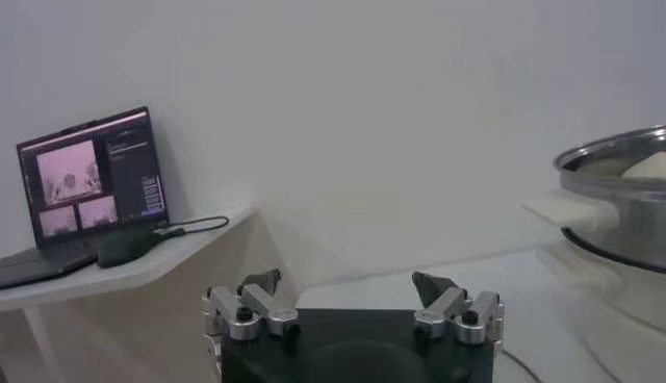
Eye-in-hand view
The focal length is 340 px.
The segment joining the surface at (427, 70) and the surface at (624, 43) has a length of 32.6 centimeters.
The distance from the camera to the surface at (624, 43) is 57.4 centimeters.
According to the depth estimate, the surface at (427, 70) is 63.6 centimeters from the camera.
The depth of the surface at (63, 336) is 90.5 centimeters.
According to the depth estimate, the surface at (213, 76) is 70.7 centimeters from the camera.
